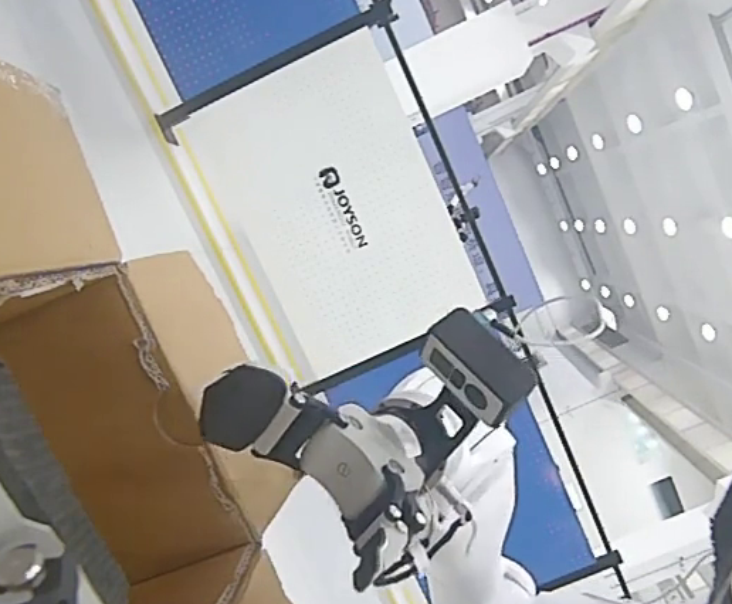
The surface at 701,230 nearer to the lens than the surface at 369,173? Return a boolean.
False
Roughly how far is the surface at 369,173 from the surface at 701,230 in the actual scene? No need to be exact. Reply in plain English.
Close to 4.8 meters.
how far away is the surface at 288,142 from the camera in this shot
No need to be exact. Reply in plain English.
About 3.2 meters from the camera.
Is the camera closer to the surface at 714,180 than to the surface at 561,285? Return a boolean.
True
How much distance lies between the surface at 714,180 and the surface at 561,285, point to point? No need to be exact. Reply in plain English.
Estimated: 1.8 meters.
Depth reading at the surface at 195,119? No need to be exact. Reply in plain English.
Somewhere near 3.3 meters.
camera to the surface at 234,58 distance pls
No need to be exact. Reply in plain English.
3.2 meters from the camera.
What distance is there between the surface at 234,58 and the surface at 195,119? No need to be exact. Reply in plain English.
Around 0.3 meters, point to point.
